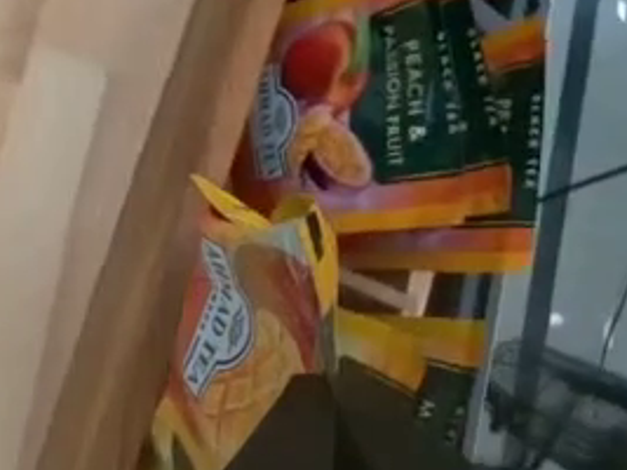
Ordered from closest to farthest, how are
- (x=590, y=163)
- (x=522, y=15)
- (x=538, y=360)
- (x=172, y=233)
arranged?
(x=172, y=233), (x=522, y=15), (x=538, y=360), (x=590, y=163)

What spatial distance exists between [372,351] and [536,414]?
1051 mm

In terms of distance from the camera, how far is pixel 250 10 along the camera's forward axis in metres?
0.193

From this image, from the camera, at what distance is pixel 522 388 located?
4.003 ft

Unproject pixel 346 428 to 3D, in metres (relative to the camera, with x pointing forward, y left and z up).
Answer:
(0.086, -0.004, -0.022)

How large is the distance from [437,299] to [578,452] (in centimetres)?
96.7

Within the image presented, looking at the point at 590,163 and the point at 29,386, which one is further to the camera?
the point at 590,163

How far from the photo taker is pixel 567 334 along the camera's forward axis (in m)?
1.579

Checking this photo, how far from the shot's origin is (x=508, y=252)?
194 millimetres

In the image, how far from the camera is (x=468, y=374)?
18.4cm

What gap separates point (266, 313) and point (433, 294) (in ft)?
0.496

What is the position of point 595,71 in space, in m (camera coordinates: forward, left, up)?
(1.668, -0.587, 0.340)

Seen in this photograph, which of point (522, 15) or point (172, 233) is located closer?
point (172, 233)

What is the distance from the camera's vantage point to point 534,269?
1.533 m

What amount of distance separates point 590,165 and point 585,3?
0.337m

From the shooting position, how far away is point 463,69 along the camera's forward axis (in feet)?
0.622

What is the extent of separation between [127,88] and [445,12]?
0.304 feet

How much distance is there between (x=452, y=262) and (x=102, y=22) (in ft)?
0.393

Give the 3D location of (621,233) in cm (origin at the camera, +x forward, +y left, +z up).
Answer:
(169.0, -65.6, 0.0)

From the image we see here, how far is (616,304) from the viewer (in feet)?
5.489

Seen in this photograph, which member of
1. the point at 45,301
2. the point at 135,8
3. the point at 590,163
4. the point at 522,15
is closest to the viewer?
the point at 45,301

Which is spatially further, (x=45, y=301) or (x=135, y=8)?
(x=135, y=8)

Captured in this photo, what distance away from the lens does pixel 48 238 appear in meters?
0.206
